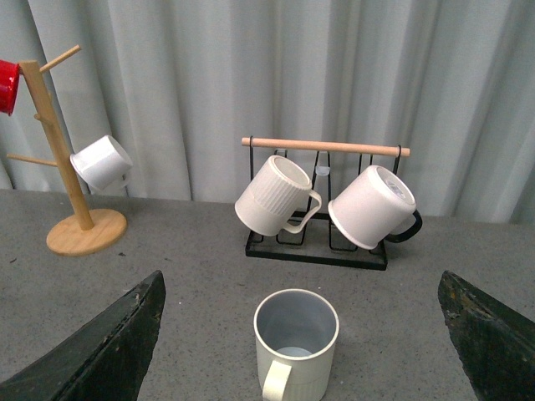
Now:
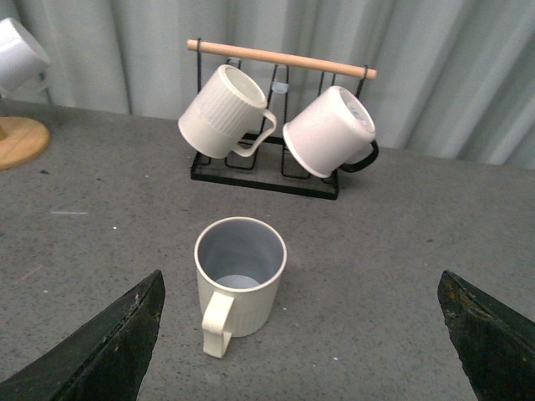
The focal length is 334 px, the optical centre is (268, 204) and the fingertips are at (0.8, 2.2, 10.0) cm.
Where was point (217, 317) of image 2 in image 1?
[277, 384]
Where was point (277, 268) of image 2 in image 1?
[331, 337]
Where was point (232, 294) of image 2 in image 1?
[290, 362]
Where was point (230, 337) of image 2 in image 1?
out of view
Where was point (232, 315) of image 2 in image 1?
[291, 385]
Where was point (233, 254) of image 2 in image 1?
[289, 325]
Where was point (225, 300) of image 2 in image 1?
[283, 368]
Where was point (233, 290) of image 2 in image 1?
[291, 358]
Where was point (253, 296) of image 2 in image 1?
[310, 364]
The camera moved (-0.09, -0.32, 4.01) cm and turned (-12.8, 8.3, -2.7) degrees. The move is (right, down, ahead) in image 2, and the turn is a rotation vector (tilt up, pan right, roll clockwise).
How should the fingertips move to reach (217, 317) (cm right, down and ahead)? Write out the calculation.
In image 1: (277, 384)
Lens distortion: small, but there's too little parallax to triangulate reliably
Estimated depth ≈ 26.2 cm
Right of the camera = (x - centre x) · depth / focal length = (217 - 268) · 26.2 / 334 = -4.0 cm
Down from the camera = (y - centre y) · depth / focal length = (317 - 204) · 26.2 / 334 = 8.9 cm
Offset = (right, down, depth) - fingertips = (-4.0, 8.9, 26.2) - (0.8, 2.2, 10.0) = (-4.8, 6.7, 16.2) cm
Is that point where the fingertips would close? no
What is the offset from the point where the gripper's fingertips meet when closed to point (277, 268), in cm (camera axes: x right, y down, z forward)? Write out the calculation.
In image 1: (331, 337)
Lens distortion: small, but there's too little parallax to triangulate reliably
Estimated depth ≈ 31.8 cm
Right of the camera = (x - centre x) · depth / focal length = (277 - 268) · 31.8 / 334 = 0.9 cm
Down from the camera = (y - centre y) · depth / focal length = (268 - 204) · 31.8 / 334 = 6.1 cm
Offset = (right, down, depth) - fingertips = (0.9, 6.1, 31.8) - (0.8, 2.2, 10.0) = (0.1, 3.9, 21.8) cm
Is that point where the fingertips would close? no
